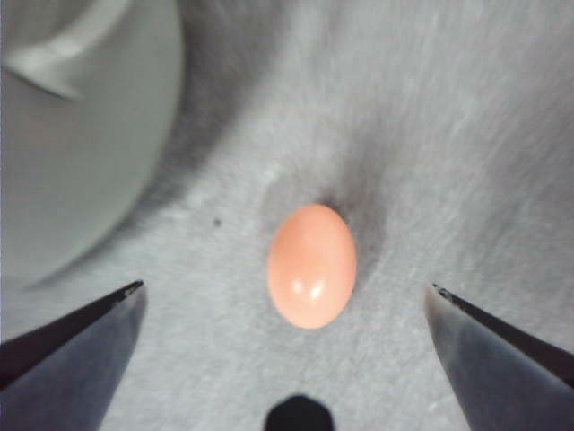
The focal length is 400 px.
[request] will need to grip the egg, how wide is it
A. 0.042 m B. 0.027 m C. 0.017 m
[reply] A
